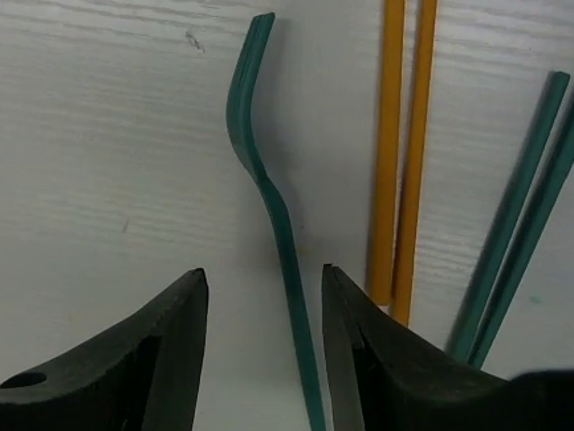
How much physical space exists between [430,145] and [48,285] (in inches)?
5.69

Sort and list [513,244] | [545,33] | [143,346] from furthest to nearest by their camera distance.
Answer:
1. [513,244]
2. [545,33]
3. [143,346]

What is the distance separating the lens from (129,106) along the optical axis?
6.68 inches

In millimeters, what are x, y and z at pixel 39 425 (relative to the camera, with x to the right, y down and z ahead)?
(-23, 19, 48)

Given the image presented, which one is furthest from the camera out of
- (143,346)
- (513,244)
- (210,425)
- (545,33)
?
(210,425)

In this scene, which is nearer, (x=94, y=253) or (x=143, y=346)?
(x=143, y=346)

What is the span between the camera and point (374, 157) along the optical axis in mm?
171

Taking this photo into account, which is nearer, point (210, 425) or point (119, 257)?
point (119, 257)

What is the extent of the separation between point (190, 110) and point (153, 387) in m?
0.10

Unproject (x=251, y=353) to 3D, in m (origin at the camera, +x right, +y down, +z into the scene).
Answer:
(-0.013, 0.051, 0.196)

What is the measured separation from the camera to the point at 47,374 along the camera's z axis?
0.07 meters

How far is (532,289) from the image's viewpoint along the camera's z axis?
182mm

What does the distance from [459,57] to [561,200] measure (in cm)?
5.9

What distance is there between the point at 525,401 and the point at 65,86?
6.69 inches

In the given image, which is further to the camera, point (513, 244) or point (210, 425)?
point (210, 425)

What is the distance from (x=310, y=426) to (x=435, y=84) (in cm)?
13.5

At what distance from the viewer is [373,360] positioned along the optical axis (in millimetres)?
82

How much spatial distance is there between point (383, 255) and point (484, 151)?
0.153 feet

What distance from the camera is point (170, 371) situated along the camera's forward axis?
0.10m

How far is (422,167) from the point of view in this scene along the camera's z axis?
0.551ft

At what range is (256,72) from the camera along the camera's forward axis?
0.16 meters

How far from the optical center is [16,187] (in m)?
0.18

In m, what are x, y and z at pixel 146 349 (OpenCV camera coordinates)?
(-0.024, 0.022, 0.088)
